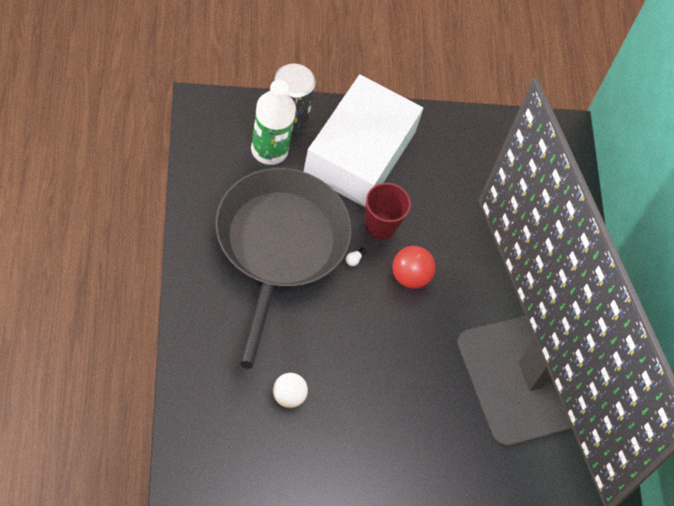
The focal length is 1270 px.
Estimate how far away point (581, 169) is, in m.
2.435
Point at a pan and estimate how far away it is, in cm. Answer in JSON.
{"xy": [280, 234], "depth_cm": 227.3}
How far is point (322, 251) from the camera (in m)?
2.268
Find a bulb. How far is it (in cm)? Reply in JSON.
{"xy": [355, 256], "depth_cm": 224.9}
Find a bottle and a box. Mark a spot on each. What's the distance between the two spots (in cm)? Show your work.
Bottle: at (273, 125), depth ~ 223.6 cm
Box: at (362, 139), depth ~ 230.0 cm
Offset in the image plane ~ 16.0 cm
Depth offset = 230.0 - 223.6 = 6.4 cm
Total distance = sqrt(offset in the image plane**2 + depth offset**2) = sqrt(16.0**2 + 6.4**2) = 17.2 cm
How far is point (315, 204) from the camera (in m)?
2.312
